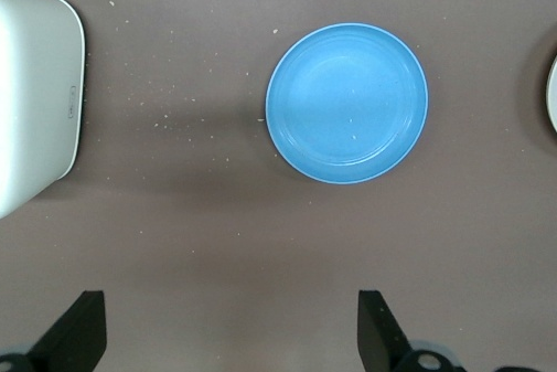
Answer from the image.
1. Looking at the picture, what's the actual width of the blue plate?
7.9 inches
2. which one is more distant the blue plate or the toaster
the blue plate
